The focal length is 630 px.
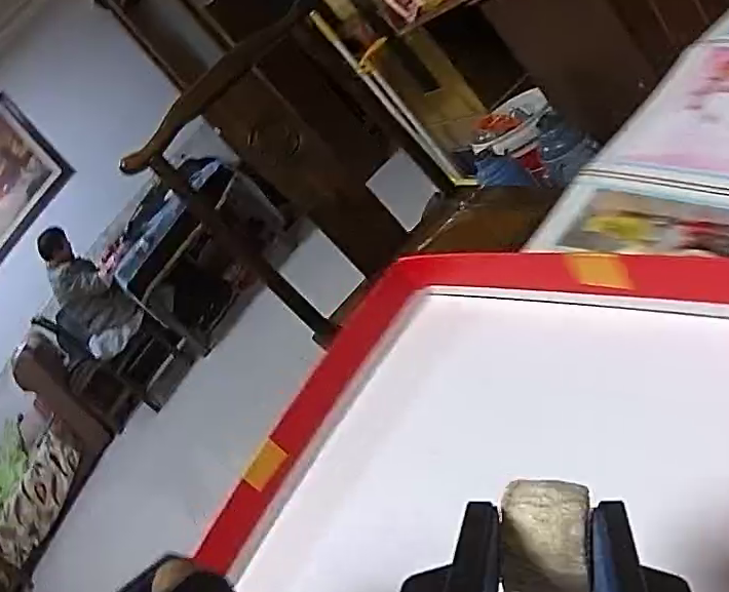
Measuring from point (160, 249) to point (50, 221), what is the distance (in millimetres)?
1683

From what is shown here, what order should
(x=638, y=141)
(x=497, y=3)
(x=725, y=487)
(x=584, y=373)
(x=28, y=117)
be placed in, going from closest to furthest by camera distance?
1. (x=725, y=487)
2. (x=584, y=373)
3. (x=638, y=141)
4. (x=497, y=3)
5. (x=28, y=117)

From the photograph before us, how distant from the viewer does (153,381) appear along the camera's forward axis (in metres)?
3.996

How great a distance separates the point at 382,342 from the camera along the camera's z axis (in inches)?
13.32

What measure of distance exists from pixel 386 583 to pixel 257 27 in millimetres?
3721

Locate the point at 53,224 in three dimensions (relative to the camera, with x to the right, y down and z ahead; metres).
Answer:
(-2.511, -0.609, 4.591)

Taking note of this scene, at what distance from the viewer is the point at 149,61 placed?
15.567 ft

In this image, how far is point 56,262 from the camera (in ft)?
11.503

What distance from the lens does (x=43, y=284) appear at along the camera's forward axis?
455.2 cm

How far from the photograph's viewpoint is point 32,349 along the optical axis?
3977 mm

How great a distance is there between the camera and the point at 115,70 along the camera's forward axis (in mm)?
4663

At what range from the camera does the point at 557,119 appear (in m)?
1.589

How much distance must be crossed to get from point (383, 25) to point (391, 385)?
6.533 feet

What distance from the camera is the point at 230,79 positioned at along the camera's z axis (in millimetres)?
1084

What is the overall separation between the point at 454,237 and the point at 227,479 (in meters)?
1.624

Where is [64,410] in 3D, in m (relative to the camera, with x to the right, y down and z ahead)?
(-2.126, 0.704, 3.986)

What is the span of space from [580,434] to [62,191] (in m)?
5.154

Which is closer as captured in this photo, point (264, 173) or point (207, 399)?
point (264, 173)

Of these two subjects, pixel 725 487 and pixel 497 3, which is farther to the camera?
pixel 497 3

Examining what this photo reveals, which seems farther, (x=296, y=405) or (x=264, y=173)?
(x=264, y=173)

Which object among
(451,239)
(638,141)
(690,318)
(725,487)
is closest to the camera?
(725,487)

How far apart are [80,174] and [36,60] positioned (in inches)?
42.02

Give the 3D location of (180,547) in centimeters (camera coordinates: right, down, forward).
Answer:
(-76.1, 92.6, 225.3)
